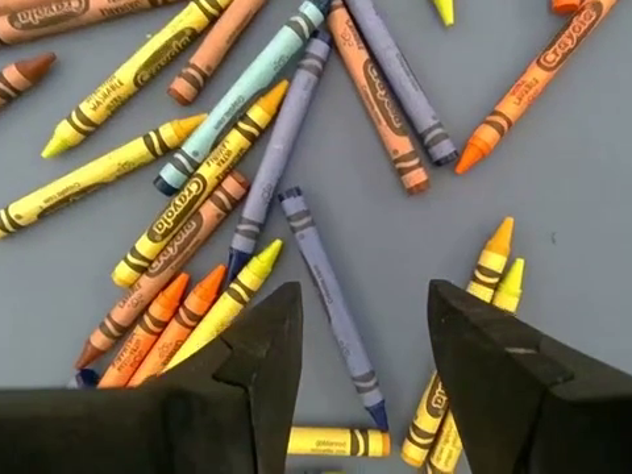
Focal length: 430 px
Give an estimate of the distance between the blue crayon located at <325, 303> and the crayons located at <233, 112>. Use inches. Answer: 2.9
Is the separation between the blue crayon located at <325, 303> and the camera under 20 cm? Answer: Yep.
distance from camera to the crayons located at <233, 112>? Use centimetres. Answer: 14.8
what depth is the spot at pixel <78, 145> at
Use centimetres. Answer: 15.6
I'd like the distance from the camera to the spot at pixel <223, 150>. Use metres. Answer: 0.149
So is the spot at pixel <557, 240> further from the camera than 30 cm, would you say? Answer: Nope.
